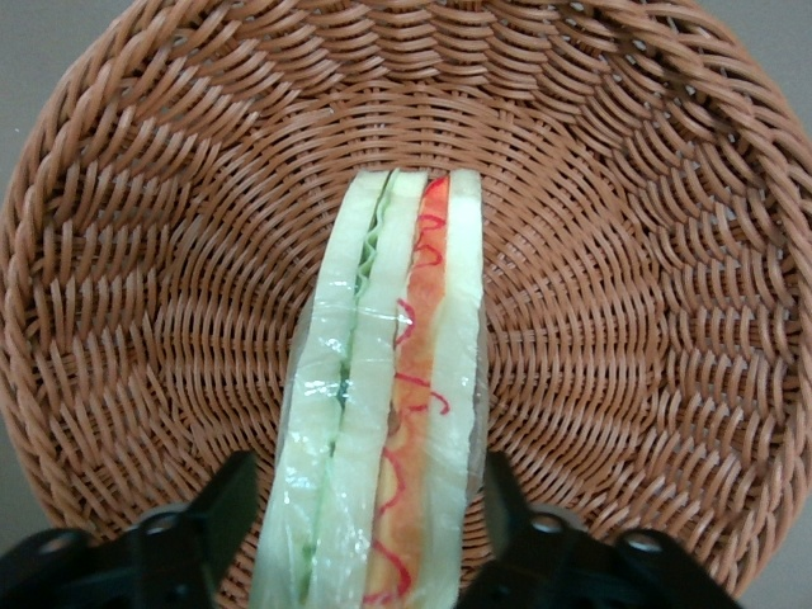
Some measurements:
Which statement about distance from the camera is true: the basket weave at pixel (609, 254) is nearer or the sandwich at pixel (387, 368) is nearer?
[A] the sandwich is nearer [B] the basket weave is nearer
A
To put a marker next to the sandwich at pixel (387, 368) on the side nearest the basket weave at pixel (609, 254), should it go on the right or left of the sandwich at pixel (387, 368) in the photo?
[A] left [B] right
B
If the basket weave at pixel (609, 254) and the sandwich at pixel (387, 368) were packed into a tray keeping their left-to-right order from the photo, which end would the sandwich at pixel (387, 368) go in, right or left?
[A] left [B] right
A
If the gripper ignored the item closer to the image's top edge, which of the basket weave at pixel (609, 254) or the sandwich at pixel (387, 368) would it pick?
[A] the basket weave [B] the sandwich
B
Suppose the basket weave at pixel (609, 254) were placed in the sandwich at pixel (387, 368)'s spot. Would it appear smaller in the camera image than it does now?
[A] yes [B] no
B
